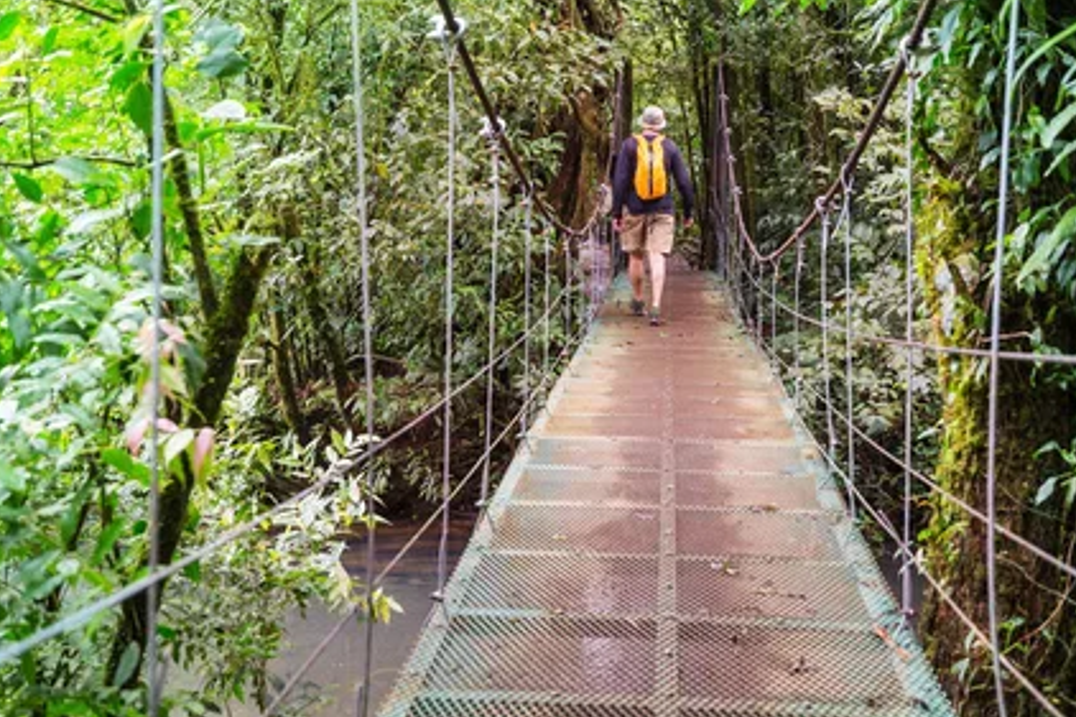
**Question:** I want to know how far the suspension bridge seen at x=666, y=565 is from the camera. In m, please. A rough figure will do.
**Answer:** 4.36 metres.

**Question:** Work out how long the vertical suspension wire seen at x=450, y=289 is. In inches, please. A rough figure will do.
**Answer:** 69 inches.

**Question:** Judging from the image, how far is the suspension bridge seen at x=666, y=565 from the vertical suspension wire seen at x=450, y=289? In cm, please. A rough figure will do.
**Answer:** 117 centimetres.

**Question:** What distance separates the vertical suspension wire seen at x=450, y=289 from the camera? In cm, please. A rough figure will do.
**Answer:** 393 centimetres.

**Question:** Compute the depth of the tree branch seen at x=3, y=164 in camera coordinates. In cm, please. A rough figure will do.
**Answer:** 291 centimetres.

